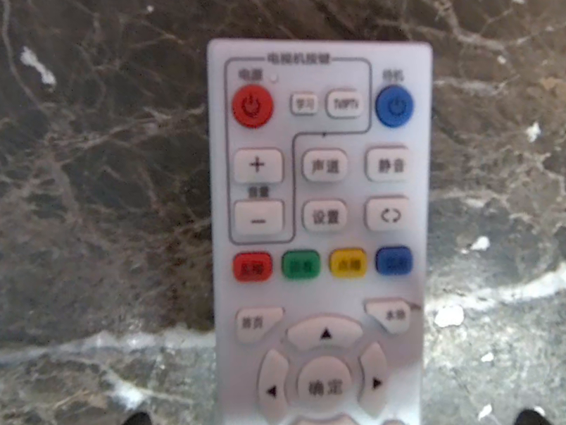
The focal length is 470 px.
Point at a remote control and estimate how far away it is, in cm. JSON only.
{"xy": [317, 111], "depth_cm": 9.9}
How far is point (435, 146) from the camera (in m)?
0.124
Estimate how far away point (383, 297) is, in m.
0.106
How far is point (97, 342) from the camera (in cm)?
12.1
